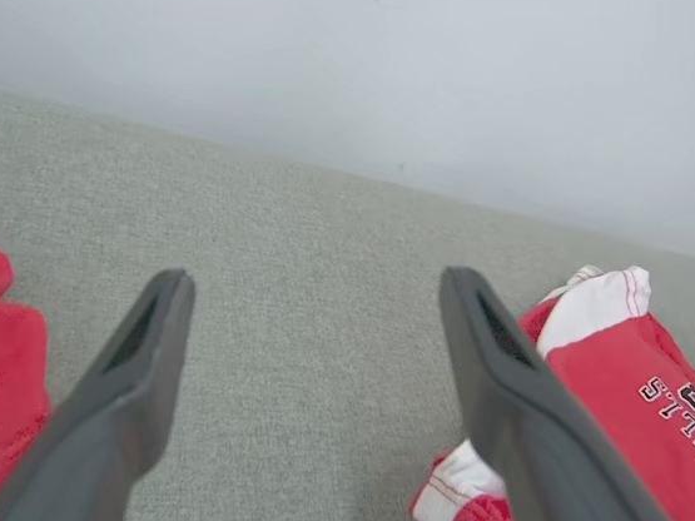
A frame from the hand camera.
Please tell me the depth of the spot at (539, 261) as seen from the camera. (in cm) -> Approx. 45.3 cm.
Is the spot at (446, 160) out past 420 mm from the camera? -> Yes.
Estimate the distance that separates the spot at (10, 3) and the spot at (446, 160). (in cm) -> Approx. 46.7 cm.
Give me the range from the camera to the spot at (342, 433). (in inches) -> Approx. 10.6 in.
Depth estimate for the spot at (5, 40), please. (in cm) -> Approx. 49.1 cm.
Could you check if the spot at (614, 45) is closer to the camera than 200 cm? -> Yes.
